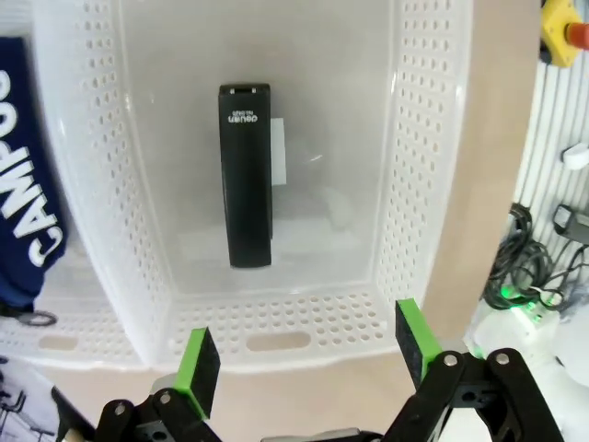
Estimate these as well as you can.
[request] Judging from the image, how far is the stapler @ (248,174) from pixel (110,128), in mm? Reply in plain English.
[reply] A straight line from the stapler @ (248,174) to pixel (110,128) would be 95 mm long.
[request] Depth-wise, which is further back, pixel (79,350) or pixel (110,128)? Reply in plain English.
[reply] Between pixel (110,128) and pixel (79,350), the one that lies farther from the camera is pixel (79,350).
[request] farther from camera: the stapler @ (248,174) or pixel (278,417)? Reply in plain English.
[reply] Out of the stapler @ (248,174) and pixel (278,417), the one further from the camera is pixel (278,417).
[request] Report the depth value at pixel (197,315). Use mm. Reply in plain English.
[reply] The depth of pixel (197,315) is 282 mm.
